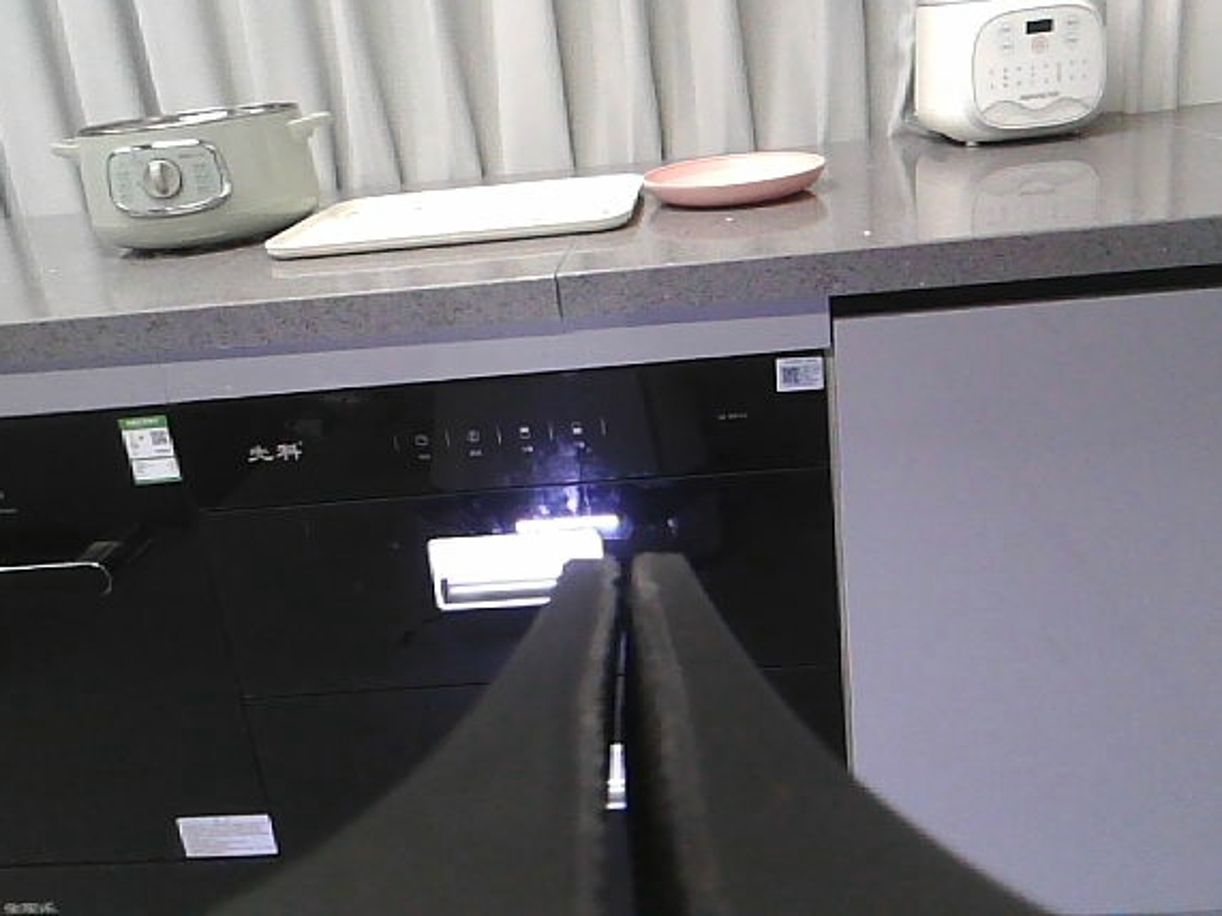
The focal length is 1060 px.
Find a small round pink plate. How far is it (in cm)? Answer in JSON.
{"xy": [762, 182], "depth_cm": 105.2}
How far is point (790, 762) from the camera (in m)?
0.077
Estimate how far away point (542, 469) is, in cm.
96.5
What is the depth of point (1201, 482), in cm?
92.3
